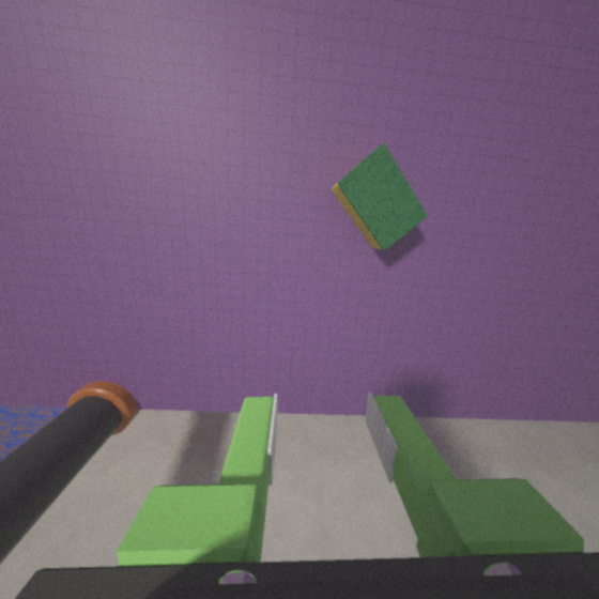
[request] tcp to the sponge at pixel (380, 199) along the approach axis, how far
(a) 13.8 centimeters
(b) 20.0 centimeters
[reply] (b) 20.0 centimeters
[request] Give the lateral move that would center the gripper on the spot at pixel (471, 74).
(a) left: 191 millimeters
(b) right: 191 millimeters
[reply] (b) right: 191 millimeters
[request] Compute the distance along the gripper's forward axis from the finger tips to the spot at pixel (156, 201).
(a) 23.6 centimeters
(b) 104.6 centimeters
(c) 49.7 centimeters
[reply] (a) 23.6 centimeters
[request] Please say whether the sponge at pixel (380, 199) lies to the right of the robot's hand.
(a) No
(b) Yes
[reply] (b) Yes
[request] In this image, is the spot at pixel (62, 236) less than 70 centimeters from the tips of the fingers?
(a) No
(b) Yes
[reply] (b) Yes
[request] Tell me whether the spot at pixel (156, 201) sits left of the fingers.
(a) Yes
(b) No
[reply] (a) Yes
